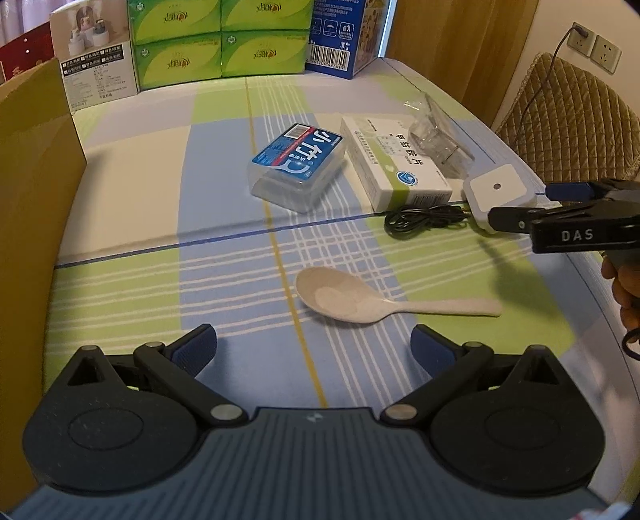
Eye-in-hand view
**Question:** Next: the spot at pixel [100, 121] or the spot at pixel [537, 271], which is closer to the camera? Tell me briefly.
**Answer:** Should be the spot at pixel [537, 271].

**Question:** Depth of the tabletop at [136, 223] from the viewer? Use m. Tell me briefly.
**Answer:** 0.202 metres.

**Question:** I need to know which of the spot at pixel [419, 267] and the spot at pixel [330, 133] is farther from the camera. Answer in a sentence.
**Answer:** It would be the spot at pixel [330, 133].

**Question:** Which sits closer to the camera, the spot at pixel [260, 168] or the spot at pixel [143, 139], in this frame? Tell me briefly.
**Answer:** The spot at pixel [260, 168], I think.

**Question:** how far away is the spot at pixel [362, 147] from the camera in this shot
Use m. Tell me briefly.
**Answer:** Roughly 0.249 metres from the viewpoint.

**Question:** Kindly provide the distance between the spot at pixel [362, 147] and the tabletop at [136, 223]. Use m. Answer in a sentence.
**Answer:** They're about 0.199 metres apart.

